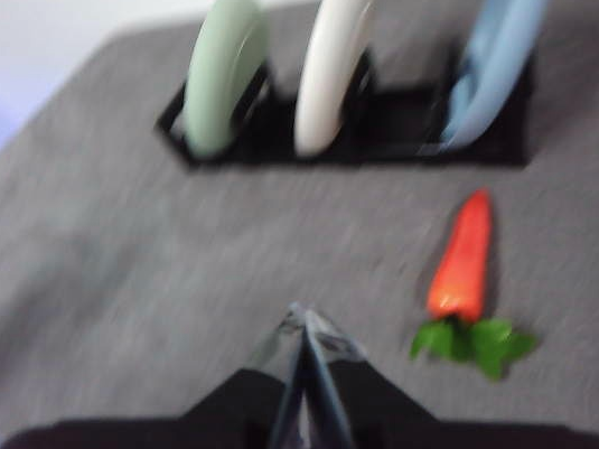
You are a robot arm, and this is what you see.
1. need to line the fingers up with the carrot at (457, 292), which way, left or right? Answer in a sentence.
The carrot at (457, 292) lies to the gripper's right.
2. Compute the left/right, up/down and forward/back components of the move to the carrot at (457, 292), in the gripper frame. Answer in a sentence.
You'd move 11.1 centimetres to the right, 10.7 centimetres down and 21.0 centimetres forward.
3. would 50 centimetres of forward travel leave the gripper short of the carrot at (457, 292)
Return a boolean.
false
